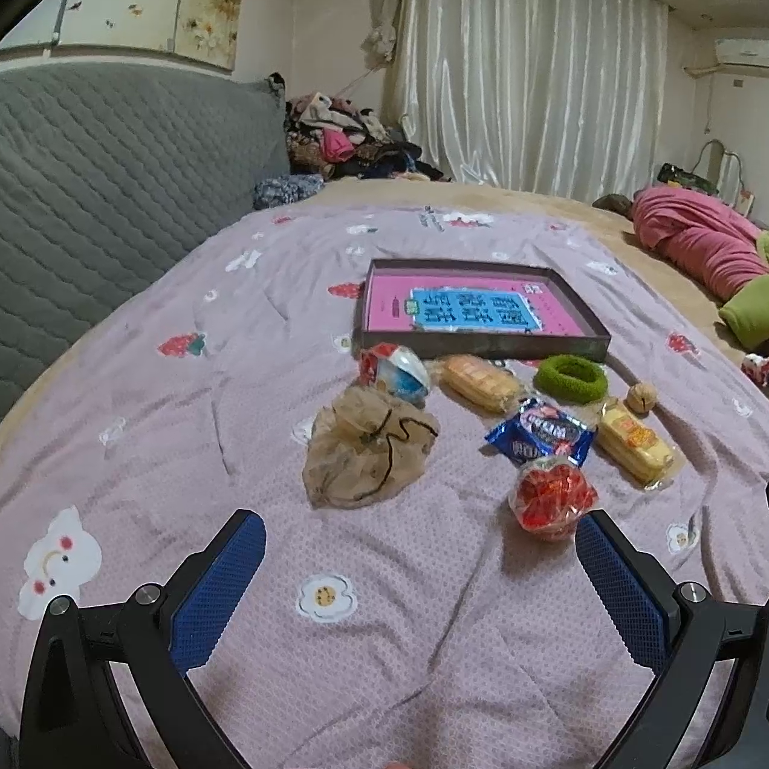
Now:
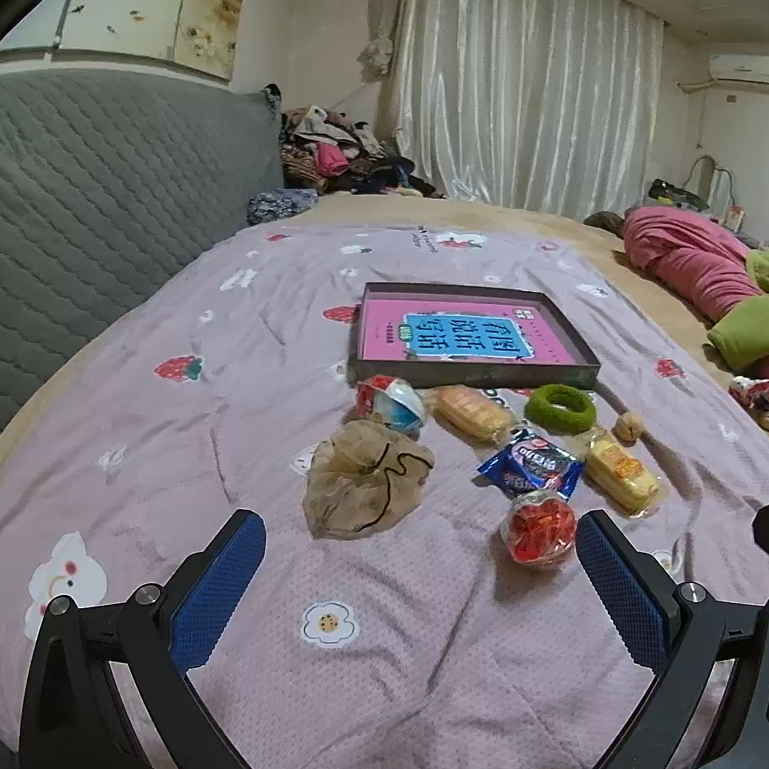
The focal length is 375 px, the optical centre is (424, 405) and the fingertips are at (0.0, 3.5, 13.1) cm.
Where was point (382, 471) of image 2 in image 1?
[384, 438]
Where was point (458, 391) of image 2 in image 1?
[465, 360]
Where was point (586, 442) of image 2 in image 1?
[597, 411]
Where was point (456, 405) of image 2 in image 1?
[462, 373]
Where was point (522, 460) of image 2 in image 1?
[530, 428]
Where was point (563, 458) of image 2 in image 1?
[574, 426]
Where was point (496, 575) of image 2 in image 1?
[503, 546]
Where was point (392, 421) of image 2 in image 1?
[396, 388]
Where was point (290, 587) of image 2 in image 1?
[286, 559]
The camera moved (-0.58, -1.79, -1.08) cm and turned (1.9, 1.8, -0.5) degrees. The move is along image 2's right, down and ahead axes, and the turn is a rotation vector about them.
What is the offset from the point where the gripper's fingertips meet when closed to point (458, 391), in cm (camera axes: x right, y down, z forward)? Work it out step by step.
Match in image 1: (465, 360)
Lens distortion: small
With the camera's turn undone = (465, 360) rotated by (-1.9, -1.8, 0.5) degrees = (453, 373)
Parallax in y = 373 − 391 = -18 px
Pixels from centre = 373 − 405 = -32 px
Depth = (focal length × move down − pixels from centre × move ahead) / parallax = (375 × (-1.79) − (-32) × (-1.08)) / (-18) = (-671.25 − 34.56) / (-18) = -705.81 / (-18) = 39.2 cm
Right of the camera = (x − centre x) × depth / focal length = (458 − 424) × 39.2 / 375 = 3.6 cm
Down from the camera = (y − centre y) × depth / focal length = (391 − 405) × 39.2 / 375 = -1.5 cm
Offset = (right, down, depth) − fingertips = (3.6, -1.5, 39.2) − (0.0, 3.5, 13.1) = (3.6, -5.0, 26.1) cm
Between the fingers? no
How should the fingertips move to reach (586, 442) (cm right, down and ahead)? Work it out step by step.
Match in image 1: (597, 411)
Lens distortion: too large to triangulate
Estimated depth ≈ 33.6 cm
Right of the camera ≈ 15.6 cm
Down from the camera ≈ 3.6 cm
Offset = (right, down, depth) − fingertips = (15.6, 3.6, 33.6) − (0.0, 3.5, 13.1) = (15.6, 0.1, 20.5) cm
Between the fingers? no
